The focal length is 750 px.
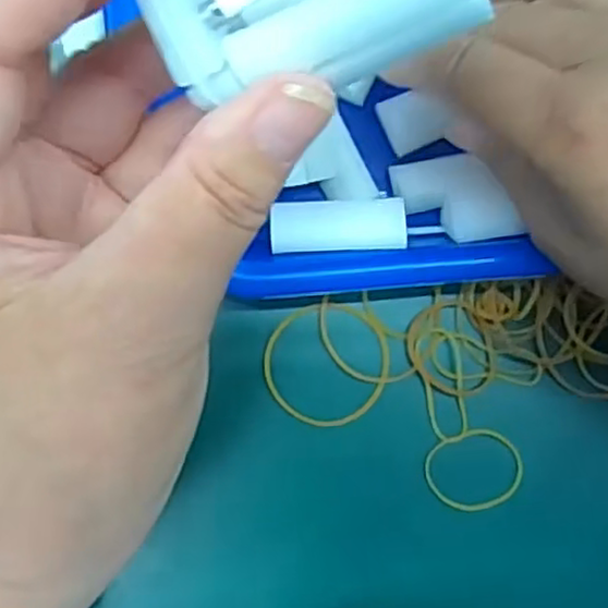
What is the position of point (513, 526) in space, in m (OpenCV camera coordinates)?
(0.075, 0.080, 0.269)

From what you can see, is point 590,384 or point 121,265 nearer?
point 121,265

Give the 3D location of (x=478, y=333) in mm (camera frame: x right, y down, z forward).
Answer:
(64, 11, 273)

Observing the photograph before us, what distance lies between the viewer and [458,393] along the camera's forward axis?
0.270 meters

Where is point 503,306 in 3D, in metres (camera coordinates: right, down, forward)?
(0.072, 0.001, 0.269)

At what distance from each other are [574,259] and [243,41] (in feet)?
0.425

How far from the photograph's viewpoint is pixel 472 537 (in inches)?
10.61

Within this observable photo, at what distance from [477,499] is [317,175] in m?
0.128

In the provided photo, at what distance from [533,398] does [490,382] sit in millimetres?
17

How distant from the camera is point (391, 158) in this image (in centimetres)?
27.2

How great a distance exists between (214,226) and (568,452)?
0.617 feet

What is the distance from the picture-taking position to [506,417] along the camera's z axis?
0.272m

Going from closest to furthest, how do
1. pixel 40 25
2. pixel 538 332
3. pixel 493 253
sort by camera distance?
pixel 40 25
pixel 493 253
pixel 538 332

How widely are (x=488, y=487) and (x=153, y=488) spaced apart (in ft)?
0.494

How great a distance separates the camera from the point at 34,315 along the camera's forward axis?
0.136 m

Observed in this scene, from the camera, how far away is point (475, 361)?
27.1 centimetres

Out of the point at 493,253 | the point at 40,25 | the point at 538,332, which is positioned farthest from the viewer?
the point at 538,332

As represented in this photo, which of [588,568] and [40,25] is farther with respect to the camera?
[588,568]

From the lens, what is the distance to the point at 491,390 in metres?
0.272

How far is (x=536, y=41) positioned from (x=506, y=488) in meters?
0.153

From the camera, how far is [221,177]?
137mm

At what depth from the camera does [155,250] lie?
0.448 ft

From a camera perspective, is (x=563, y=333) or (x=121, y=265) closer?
(x=121, y=265)
